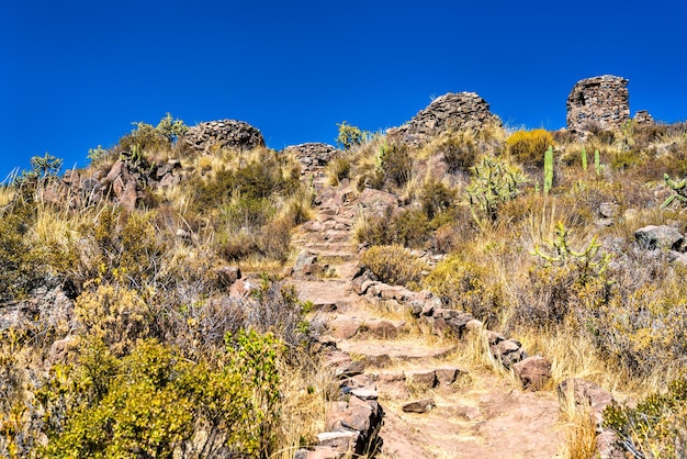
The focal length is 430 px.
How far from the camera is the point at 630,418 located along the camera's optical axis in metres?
2.35

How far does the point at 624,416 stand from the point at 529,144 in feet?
40.6

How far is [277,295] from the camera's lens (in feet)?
14.6

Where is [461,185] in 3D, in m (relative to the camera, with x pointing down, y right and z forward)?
(-1.19, 3.15, 11.52)

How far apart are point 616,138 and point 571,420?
15544mm

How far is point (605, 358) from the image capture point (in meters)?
3.80

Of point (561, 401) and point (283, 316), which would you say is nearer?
point (561, 401)

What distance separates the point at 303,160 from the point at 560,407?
54.8 ft

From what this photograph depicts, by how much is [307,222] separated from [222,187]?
12.7 feet

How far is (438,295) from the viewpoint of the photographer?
5570mm

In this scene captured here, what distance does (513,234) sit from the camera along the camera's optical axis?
7.32m

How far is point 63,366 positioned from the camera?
2.08 meters

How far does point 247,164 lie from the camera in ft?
53.0

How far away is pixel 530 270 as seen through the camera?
5152mm

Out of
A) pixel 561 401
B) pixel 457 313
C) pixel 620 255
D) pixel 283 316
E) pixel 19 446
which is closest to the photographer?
pixel 19 446

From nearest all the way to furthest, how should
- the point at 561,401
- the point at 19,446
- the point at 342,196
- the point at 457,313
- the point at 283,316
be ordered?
the point at 19,446 → the point at 561,401 → the point at 283,316 → the point at 457,313 → the point at 342,196

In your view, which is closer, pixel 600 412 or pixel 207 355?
pixel 600 412

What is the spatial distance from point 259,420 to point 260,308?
205 centimetres

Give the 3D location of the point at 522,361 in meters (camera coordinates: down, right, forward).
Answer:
(1.16, 1.58, 3.80)

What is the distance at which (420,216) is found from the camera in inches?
380

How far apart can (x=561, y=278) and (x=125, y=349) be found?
14.3 ft

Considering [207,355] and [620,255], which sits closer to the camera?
[207,355]

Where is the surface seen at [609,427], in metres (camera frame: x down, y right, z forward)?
(1.13, 1.52, 2.46)
